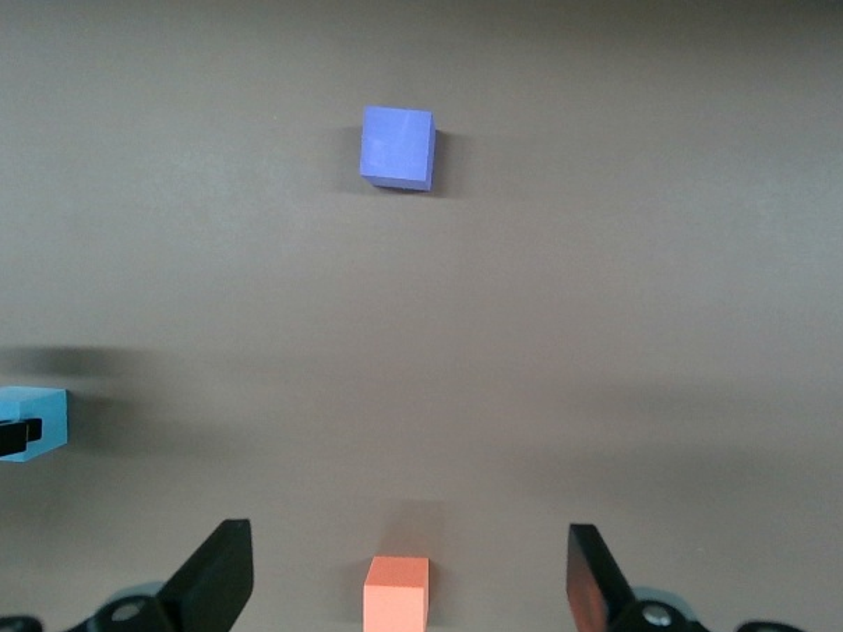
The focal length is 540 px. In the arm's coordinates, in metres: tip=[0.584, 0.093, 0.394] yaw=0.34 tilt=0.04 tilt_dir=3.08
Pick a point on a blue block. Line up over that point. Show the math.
Blue block: pixel (398, 136)
Going straight down, the gripper lands at: (450, 357)
Offset right in the image ≈ -0.041 m
Offset up in the image ≈ 0.204 m
Image right, in the arm's axes = (cos(yaw), sin(yaw)) = (cos(0.34), sin(0.34)) = (0.943, 0.333)
Image up, in the arm's axes = (-sin(yaw), cos(yaw)) = (-0.333, 0.943)
Move = offset right × image right + offset up × image up = -0.041 × (0.943, 0.333) + 0.204 × (-0.333, 0.943) = (-0.107, 0.179) m
Goal = tip + move = (0.584, 0.093) + (-0.107, 0.179) = (0.477, 0.272) m
Length of the move = √((-0.107)² + 0.179²) = 0.209 m
Already lined up (within 0.02 m)? 0.209 ≥ 0.02, so no
